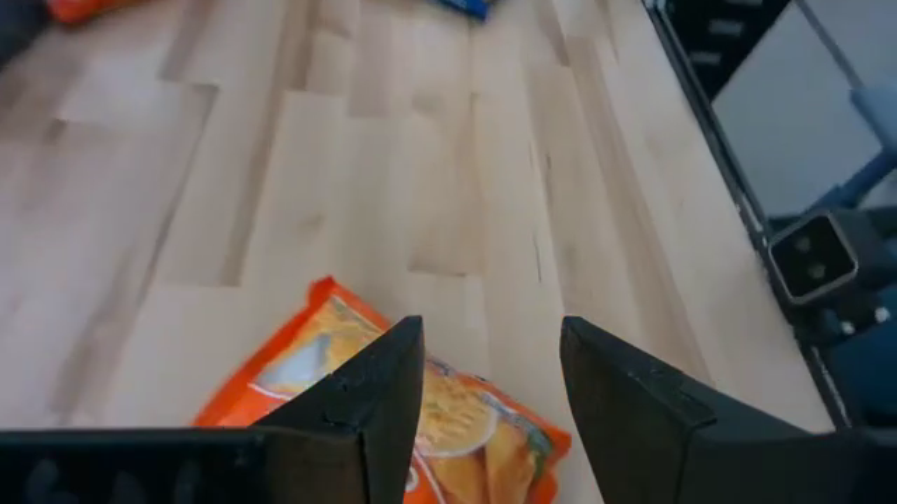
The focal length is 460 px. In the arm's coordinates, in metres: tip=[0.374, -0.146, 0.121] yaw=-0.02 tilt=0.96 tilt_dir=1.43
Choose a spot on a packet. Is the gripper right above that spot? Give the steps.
Packet: at (449, 419)
Going straight down, the gripper lands at: (443, 425)
Error right in the image ≈ 0.003 m
Error up in the image ≈ 0.002 m
Image right, in the arm's axes = (cos(yaw), sin(yaw)) = (cos(-0.02), sin(-0.02)) = (1.000, -0.020)
Image up, in the arm's axes = (-sin(yaw), cos(yaw)) = (0.020, 1.000)
Move = error right × image right + error up × image up = 0.003 × (1.000, -0.020) + 0.002 × (0.020, 1.000) = (0.003, 0.002) m
New position = tip + move = (0.374, -0.146) + (0.003, 0.002) = (0.377, -0.144) m
Length of the move = √(0.003² + 0.002²) = 0.004 m
Lined up (within 0.02 m)? 0.004 < 0.02, so yes
